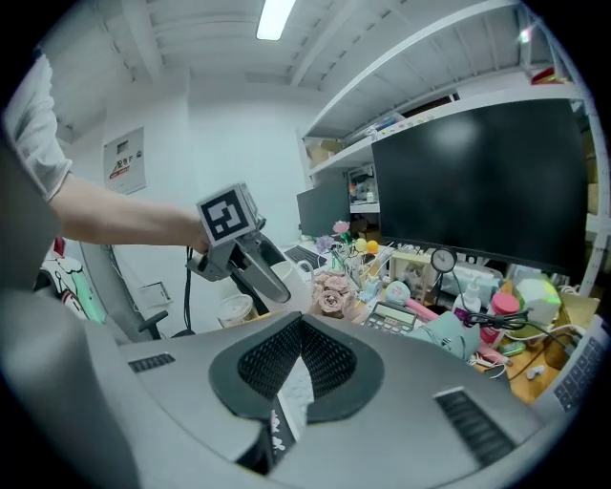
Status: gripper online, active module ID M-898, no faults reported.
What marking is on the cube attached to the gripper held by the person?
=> a black and white square fiducial marker
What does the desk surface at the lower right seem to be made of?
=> wood
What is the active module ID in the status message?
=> M-898
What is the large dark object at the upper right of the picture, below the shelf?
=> a computer monitor
camera to the cup @ <292, 278> distance pls
=> 24.4 cm.
